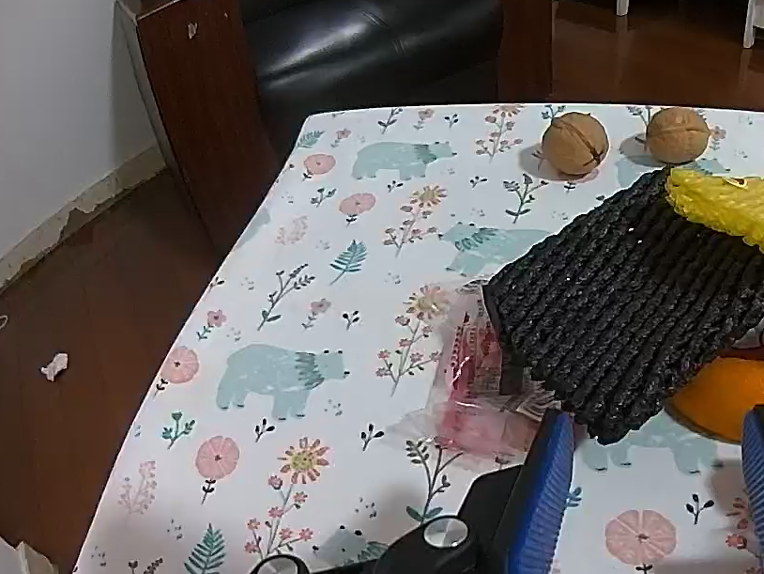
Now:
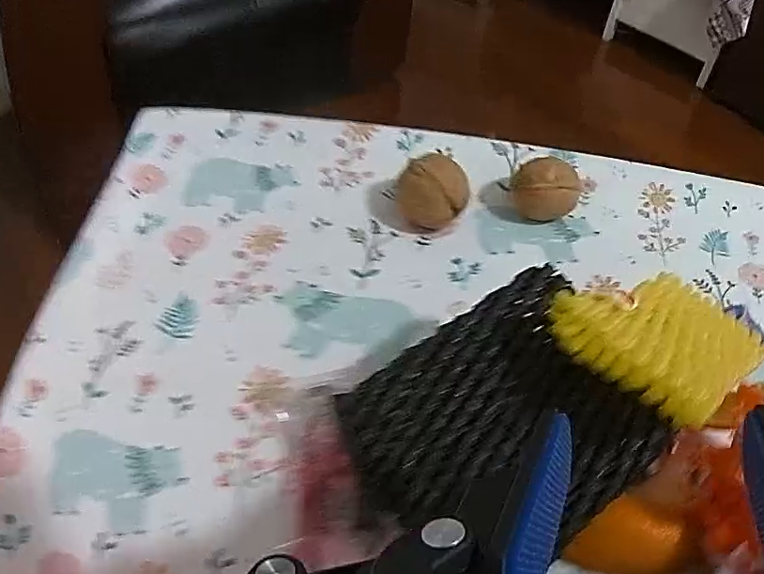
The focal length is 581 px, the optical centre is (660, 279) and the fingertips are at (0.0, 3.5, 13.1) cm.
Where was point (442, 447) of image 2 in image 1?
[573, 309]
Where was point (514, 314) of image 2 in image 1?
[639, 201]
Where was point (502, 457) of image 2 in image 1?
[627, 316]
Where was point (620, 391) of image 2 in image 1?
[733, 247]
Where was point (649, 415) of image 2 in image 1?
[761, 266]
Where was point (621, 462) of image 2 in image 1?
[737, 309]
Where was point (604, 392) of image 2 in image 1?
[716, 252]
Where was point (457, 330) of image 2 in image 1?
[589, 218]
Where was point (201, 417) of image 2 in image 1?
[367, 326]
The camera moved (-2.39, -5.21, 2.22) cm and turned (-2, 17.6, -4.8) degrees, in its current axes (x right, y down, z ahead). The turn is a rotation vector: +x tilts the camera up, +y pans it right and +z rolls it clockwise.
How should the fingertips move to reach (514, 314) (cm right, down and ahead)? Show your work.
In image 1: (639, 201)
Lens distortion: small
Corrected for the turn = (639, 201) rotated by (2, -17.6, 4.8) degrees = (460, 165)
Parallax in y = 165 − 314 = -149 px
Pixels from centre = 165 − 279 = -114 px
Depth = (focal length × move down − pixels from centre × move ahead) ÷ parallax = (581 × (-5.21) − (-114) × 2.22) ÷ (-149) = (-3027.01 − (-253.08)) ÷ (-149) = -2773.93 ÷ (-149) = 18.6 cm
Right of the camera = (x − centre x) × depth ÷ focal length = (514 − 660) × 18.6 ÷ 581 = -4.7 cm
Down from the camera = (y − centre y) × depth ÷ focal length = (314 − 279) × 18.6 ÷ 581 = 1.1 cm
Offset = (right, down, depth) − fingertips = (-4.7, 1.1, 18.6) − (0.0, 3.5, 13.1) = (-4.7, -2.4, 5.5) cm
Would closing now pinch that exact spot? no
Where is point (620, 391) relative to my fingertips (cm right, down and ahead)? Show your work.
In image 1: (733, 247)
Lens distortion: small
Corrected for the turn = (733, 247) rotated by (2, -17.6, 4.8) degrees = (556, 225)
Parallax in y = 225 − 391 = -166 px
Pixels from centre = 225 − 279 = -54 px
Depth = (focal length × move down − pixels from centre × move ahead) ÷ parallax = (581 × (-5.21) − (-54) × 2.22) ÷ (-166) = (-3027.01 − (-119.88)) ÷ (-166) = -2907.13 ÷ (-166) = 17.5 cm
Right of the camera = (x − centre x) × depth ÷ focal length = (620 − 660) × 17.5 ÷ 581 = -1.2 cm
Down from the camera = (y − centre y) × depth ÷ focal length = (391 − 279) × 17.5 ÷ 581 = 3.4 cm
Offset = (right, down, depth) − fingertips = (-1.2, 3.4, 17.5) − (0.0, 3.5, 13.1) = (-1.2, -0.1, 4.4) cm
Would closing now pinch that exact spot? no
